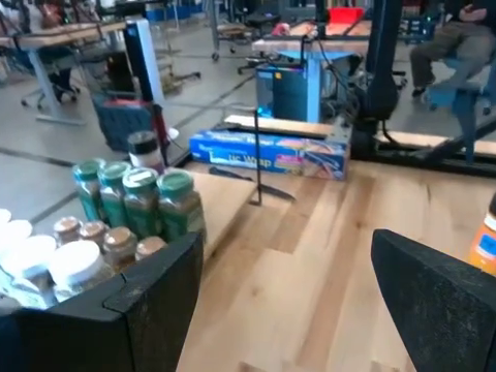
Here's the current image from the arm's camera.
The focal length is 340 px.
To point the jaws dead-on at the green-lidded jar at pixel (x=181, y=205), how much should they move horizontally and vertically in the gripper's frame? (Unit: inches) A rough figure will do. The gripper should go 4 inches to the left and 4 inches down.
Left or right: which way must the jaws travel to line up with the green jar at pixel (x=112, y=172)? For the green jar at pixel (x=112, y=172), it's left.
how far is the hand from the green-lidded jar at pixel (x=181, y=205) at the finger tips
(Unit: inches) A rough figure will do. The gap is 12 inches.
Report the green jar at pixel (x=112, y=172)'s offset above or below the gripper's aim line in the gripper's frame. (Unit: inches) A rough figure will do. In the gripper's own frame, the vertical correction needed to align with the green jar at pixel (x=112, y=172) is 3 inches down.
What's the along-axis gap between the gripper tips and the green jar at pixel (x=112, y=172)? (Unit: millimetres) Estimated 324 millimetres.
